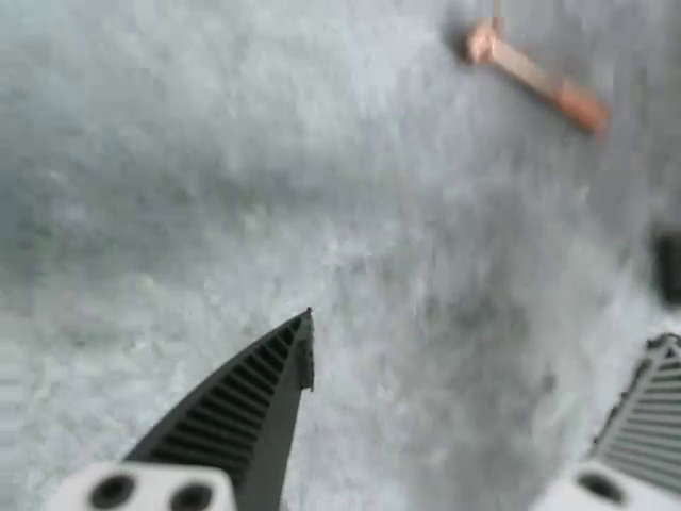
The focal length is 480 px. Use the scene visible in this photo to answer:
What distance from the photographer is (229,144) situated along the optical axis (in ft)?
0.566

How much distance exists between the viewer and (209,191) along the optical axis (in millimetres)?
170

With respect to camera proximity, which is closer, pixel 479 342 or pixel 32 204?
pixel 32 204

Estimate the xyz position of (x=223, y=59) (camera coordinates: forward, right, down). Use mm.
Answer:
(174, -42, -71)

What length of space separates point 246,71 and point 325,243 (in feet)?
0.226

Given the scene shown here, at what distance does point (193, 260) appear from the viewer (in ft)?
0.547

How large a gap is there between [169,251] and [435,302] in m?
0.102

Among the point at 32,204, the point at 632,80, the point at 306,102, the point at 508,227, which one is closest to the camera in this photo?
the point at 32,204

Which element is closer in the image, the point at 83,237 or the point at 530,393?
the point at 83,237

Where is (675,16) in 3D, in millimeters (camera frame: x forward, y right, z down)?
(238, 167, -119)

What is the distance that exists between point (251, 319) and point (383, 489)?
0.080 meters

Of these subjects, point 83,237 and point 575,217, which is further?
point 575,217

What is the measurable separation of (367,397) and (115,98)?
138 mm

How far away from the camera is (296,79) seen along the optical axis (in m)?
0.181

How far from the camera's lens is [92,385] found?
0.156m

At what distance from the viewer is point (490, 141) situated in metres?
0.203

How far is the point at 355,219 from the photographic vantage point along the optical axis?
184mm

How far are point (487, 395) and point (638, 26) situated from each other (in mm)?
190

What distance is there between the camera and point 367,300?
183 mm

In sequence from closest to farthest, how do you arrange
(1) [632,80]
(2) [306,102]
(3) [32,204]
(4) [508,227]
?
(3) [32,204], (2) [306,102], (4) [508,227], (1) [632,80]

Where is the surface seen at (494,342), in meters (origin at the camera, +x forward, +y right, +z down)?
(0.197, 0.063, 0.036)

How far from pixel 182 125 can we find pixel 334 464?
13.3cm

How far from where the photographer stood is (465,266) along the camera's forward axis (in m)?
0.195
